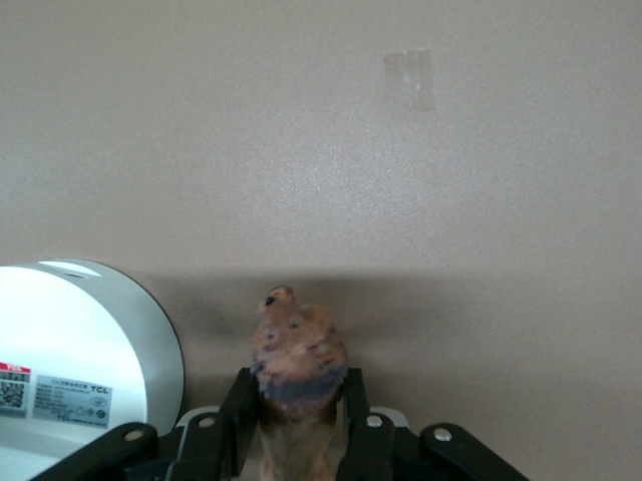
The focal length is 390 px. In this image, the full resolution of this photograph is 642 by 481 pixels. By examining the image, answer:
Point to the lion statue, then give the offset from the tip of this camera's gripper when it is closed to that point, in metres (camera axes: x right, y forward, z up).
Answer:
[298,351], offset (0.002, -0.039, 0.028)

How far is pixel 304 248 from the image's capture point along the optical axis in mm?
188

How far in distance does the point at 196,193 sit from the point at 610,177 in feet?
0.645

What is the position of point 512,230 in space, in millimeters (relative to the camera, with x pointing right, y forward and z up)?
(89, 183, 7)

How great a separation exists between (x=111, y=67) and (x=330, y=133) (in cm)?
11.3

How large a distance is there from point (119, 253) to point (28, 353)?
5.6cm

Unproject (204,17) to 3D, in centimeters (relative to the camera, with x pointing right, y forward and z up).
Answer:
(-5.8, 18.6, 11.0)

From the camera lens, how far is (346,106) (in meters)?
0.185

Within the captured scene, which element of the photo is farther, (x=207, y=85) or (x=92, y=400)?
(x=207, y=85)

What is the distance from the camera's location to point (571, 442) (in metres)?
0.185

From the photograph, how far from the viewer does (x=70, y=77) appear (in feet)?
0.625

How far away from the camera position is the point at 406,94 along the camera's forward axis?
0.601 ft

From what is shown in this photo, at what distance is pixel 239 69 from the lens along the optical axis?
18.6 cm

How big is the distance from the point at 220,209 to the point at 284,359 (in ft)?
0.301

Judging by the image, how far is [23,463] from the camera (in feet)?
0.538

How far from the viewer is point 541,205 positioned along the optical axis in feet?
0.597

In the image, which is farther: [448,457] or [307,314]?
[307,314]

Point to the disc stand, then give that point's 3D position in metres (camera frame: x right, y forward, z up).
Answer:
(80,372), at (-0.104, 0.165, -0.055)
